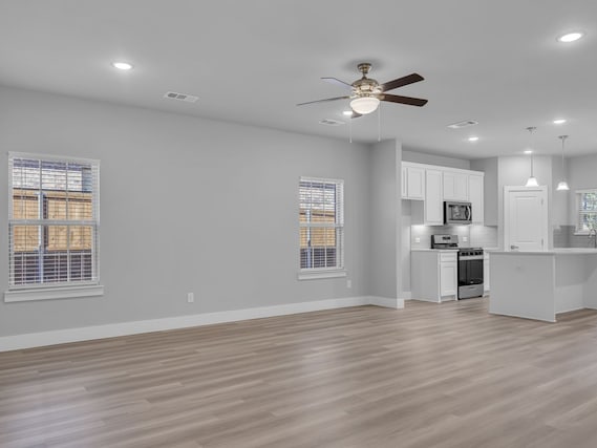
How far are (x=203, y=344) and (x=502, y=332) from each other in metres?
3.55

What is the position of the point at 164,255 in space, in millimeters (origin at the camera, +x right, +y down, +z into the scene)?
(-1680, 393, 6068)

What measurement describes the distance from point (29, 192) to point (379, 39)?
3.97 m

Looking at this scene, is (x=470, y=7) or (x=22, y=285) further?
(x=22, y=285)

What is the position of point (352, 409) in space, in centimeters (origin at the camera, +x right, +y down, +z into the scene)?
(36, 126, 327)

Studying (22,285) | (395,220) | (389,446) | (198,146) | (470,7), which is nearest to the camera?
(389,446)

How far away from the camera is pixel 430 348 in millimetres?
5029

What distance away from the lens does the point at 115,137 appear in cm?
577

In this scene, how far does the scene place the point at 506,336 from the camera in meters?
5.61

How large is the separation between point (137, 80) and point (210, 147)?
1706mm

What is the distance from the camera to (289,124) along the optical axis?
269 inches

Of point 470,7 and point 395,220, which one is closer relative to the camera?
point 470,7

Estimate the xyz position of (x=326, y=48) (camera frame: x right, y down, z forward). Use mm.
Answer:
(240, -1485, 4100)

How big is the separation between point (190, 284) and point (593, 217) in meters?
8.05

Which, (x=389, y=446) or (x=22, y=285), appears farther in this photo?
(x=22, y=285)

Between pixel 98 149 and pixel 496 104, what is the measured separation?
4773 millimetres

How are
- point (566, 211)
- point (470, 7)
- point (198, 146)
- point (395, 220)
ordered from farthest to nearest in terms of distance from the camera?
point (566, 211), point (395, 220), point (198, 146), point (470, 7)

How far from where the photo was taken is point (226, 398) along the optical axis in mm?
3516

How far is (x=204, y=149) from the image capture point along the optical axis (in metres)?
6.45

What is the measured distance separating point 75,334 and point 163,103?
282 cm

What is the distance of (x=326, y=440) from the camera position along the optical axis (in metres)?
2.79

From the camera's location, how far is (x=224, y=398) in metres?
3.52

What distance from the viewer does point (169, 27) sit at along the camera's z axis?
3699 mm
